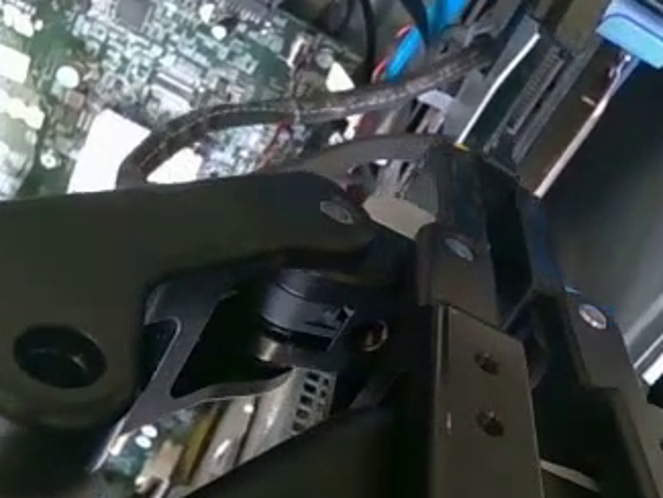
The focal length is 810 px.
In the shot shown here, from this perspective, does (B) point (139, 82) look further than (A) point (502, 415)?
Yes

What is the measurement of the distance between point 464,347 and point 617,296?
0.488 ft

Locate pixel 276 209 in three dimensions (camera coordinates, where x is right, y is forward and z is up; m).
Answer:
(-0.007, 0.107, 0.005)

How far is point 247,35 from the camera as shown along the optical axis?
1.031 feet

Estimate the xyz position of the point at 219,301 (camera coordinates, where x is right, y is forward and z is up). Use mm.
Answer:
(-13, 99, -6)

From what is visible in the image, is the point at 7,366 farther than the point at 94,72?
No

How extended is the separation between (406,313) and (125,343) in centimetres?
3.9

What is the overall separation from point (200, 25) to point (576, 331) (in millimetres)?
238

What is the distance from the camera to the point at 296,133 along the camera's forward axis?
0.322 meters

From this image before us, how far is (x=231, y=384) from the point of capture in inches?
4.29

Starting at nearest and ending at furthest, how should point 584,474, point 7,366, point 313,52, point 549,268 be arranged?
1. point 7,366
2. point 584,474
3. point 549,268
4. point 313,52

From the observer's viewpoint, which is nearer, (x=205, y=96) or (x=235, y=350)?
(x=235, y=350)

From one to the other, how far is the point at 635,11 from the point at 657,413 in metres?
0.092

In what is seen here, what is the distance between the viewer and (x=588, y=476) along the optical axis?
0.312 ft

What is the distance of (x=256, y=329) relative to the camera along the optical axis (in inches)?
4.29

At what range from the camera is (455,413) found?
0.269ft

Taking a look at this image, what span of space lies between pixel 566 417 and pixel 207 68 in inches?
9.84

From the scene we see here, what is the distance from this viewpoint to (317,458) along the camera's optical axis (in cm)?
8.1

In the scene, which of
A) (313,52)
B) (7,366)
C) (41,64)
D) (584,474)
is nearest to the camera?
(7,366)

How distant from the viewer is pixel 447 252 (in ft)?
0.384

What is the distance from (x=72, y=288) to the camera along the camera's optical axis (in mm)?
81

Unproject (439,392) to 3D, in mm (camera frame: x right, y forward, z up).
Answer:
(11, 84, -15)
